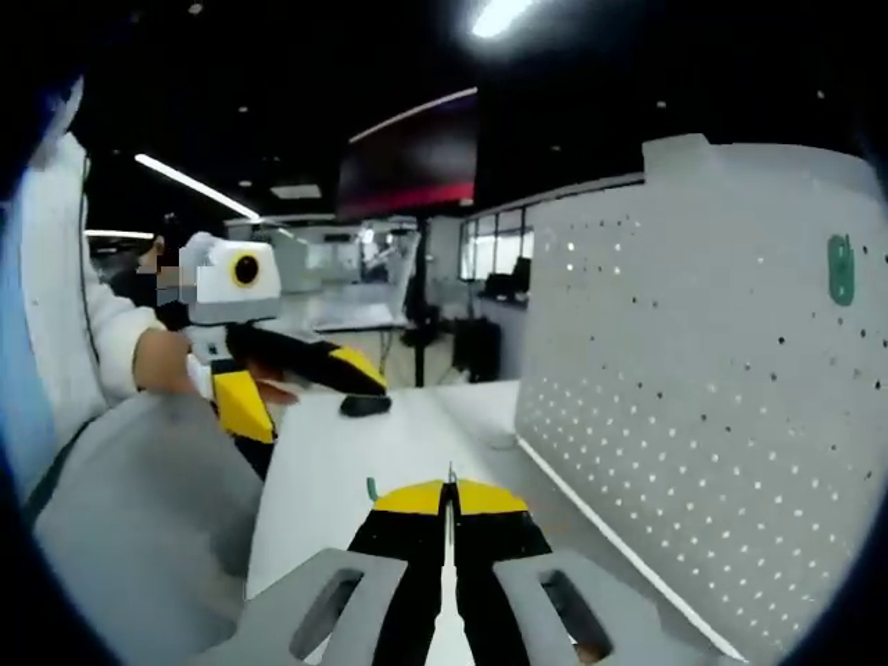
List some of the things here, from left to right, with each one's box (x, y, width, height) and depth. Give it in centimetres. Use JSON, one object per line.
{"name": "ceiling light", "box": [271, 185, 51, 15], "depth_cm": 404.6}
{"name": "large black television", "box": [337, 90, 140, 129], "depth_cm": 67.1}
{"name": "black computer mouse", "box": [340, 395, 51, 23], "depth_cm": 50.7}

